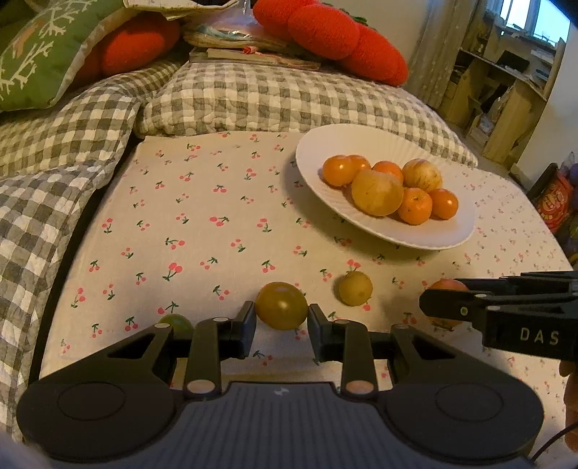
Operator: Which is the more faraway one, the white plate or the small yellow fruit near column 356, row 288? Answer in a sentence.
Robot: Between the white plate and the small yellow fruit near column 356, row 288, the more distant from the lens is the white plate.
Operator: I'd like to know the width of the small yellow fruit near column 356, row 288. (Unit: centimetres) Answer in a sentence.
Robot: A gripper closing on the small yellow fruit near column 356, row 288 needs an opening of about 2.9 centimetres.
Operator: How far from the cherry-print cloth near column 202, row 224 is the round yellow-green fruit near column 281, row 305 (centimetres)? Answer in a sentence.
Robot: The round yellow-green fruit near column 281, row 305 and the cherry-print cloth are 13.0 centimetres apart.
Operator: How far is the round yellow-green fruit near column 281, row 305 from where the picture was taken (centimetres)? Answer in a sentence.
Robot: Measured from the camera, the round yellow-green fruit near column 281, row 305 is 14.3 centimetres away.
Operator: Distance, the white plate near column 433, row 235 to the small yellow fruit near column 356, row 288 (centimetres)? Answer in a sentence.
Robot: From the white plate to the small yellow fruit near column 356, row 288 it is 10.6 centimetres.
